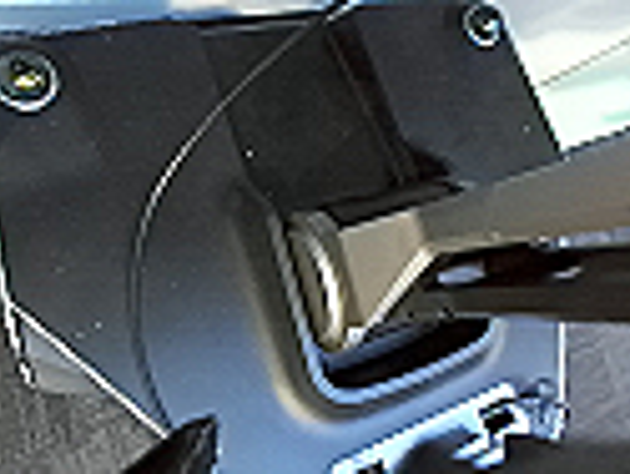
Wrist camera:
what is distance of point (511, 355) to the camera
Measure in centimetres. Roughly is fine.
~51 centimetres
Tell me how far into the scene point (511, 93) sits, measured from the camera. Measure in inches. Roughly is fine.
~24 inches
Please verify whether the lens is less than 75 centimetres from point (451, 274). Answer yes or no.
yes
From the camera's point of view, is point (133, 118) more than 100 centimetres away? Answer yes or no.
no
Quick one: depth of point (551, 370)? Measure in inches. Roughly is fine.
~21 inches
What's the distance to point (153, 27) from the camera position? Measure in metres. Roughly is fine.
~0.46 metres
